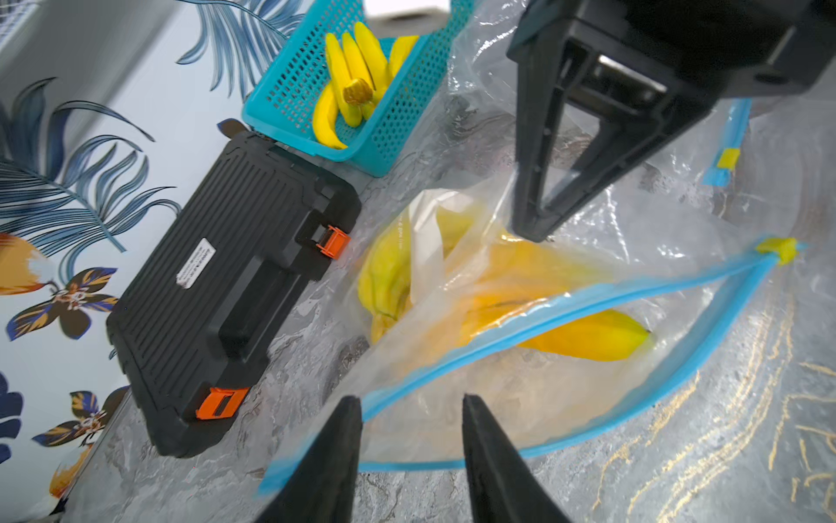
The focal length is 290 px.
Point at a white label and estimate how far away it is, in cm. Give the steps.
Pixel: (204, 251)
Edge pixels: (181, 285), (209, 244)
Apparent span = √((209 - 181)² + (285 - 244)²) = 50 px
Physical span ≈ 6.5 cm
Distance = focal length × physical span / apparent span = 290 × 6.5 / 50 = 37.7 cm
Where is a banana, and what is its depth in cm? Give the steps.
Pixel: (338, 68)
Edge pixels: (328, 33), (354, 127)
Apparent span = √((354 - 328)² + (127 - 33)²) = 98 px
Physical span ≈ 15.4 cm
Distance = focal length × physical span / apparent span = 290 × 15.4 / 98 = 45.6 cm
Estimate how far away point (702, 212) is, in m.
0.273
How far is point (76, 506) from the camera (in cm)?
44.7
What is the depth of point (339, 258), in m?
0.414
